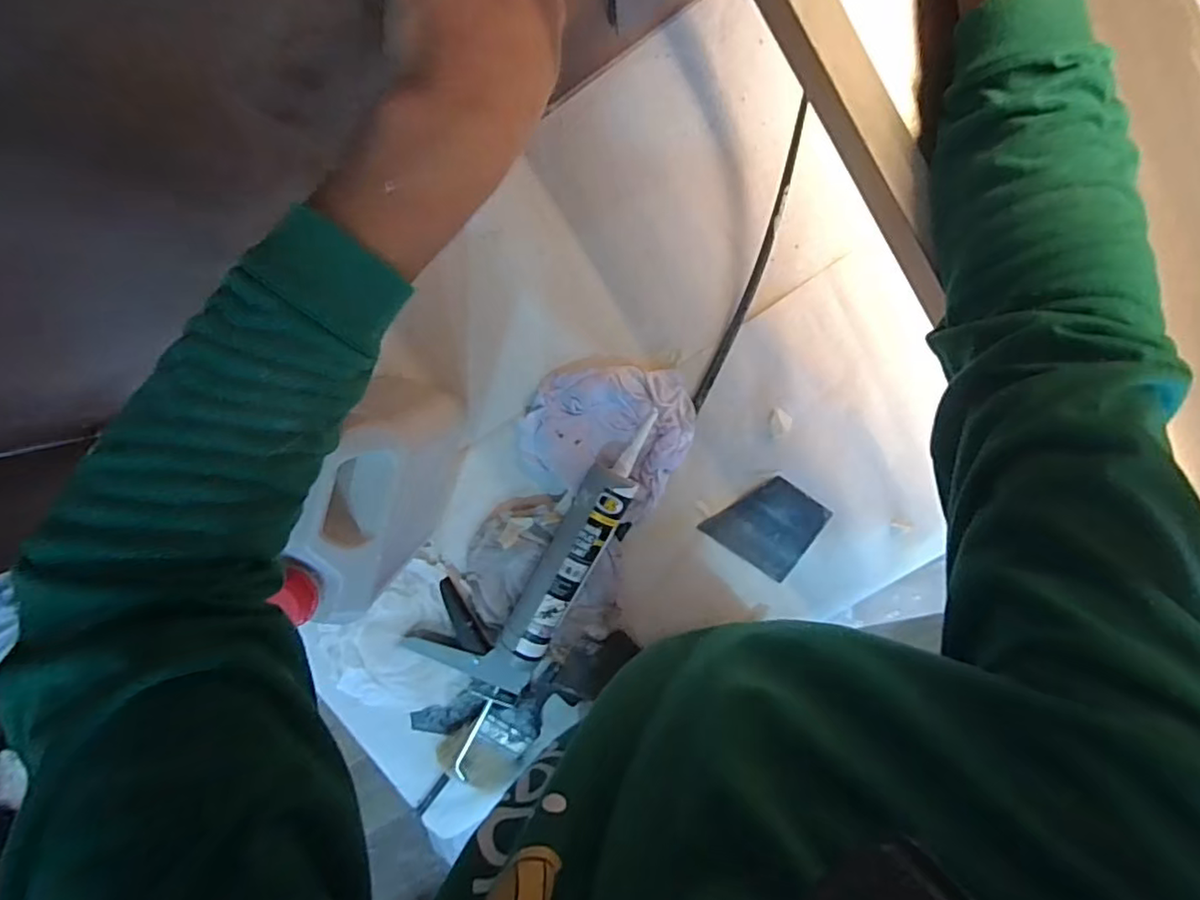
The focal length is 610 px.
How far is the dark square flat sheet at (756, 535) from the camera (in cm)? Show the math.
Endpoints: (701, 521), (784, 579)
Actual span ≈ 11.4 cm
Span in the image = sqrt((784 - 701)^2 + (579 - 521)^2) = 101 px
Depth = focal length * actual span / span in the image = 610 * 11.4 / 101 = 68.9 cm
